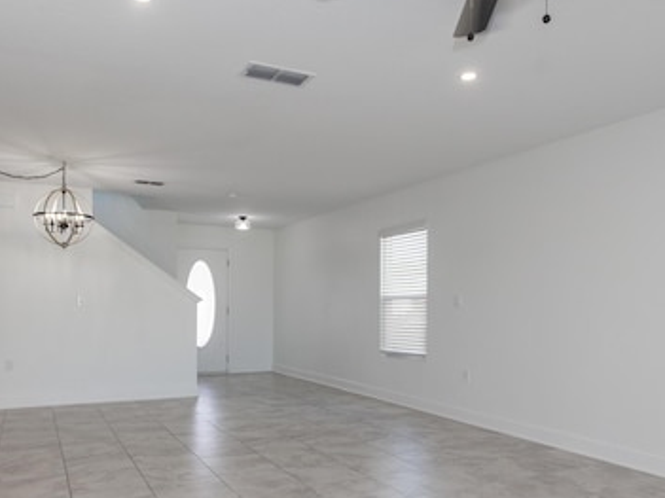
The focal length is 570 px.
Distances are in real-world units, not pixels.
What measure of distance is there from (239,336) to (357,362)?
2713mm

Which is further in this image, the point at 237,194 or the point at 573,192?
the point at 237,194

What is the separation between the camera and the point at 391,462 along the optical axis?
4.25 metres

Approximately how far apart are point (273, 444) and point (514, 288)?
8.57 ft

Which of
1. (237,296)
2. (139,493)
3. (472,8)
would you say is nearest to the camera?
(472,8)

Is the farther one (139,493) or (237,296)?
(237,296)

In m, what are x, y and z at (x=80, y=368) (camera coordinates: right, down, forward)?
(-3.04, 1.44, 6.46)

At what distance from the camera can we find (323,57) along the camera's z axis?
329 cm

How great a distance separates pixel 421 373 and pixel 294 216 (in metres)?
3.36

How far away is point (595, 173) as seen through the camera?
482 centimetres

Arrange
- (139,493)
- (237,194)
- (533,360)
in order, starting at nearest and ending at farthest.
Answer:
(139,493)
(533,360)
(237,194)

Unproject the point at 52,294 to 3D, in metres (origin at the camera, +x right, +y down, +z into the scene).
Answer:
(-3.31, 0.54, 6.34)

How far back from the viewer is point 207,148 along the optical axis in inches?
197

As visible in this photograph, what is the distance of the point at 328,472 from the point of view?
13.0 feet

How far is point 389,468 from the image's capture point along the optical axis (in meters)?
4.10

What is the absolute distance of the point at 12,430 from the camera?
195 inches

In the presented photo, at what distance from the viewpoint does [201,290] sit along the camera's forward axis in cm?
932

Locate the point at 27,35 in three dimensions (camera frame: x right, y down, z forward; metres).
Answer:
(-1.60, -1.12, 2.88)

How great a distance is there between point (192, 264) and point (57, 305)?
119 inches

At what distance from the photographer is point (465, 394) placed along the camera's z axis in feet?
19.2

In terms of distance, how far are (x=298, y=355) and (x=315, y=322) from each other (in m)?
0.74

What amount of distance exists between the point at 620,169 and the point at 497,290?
1.52m

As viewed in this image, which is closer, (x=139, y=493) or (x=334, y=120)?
(x=139, y=493)
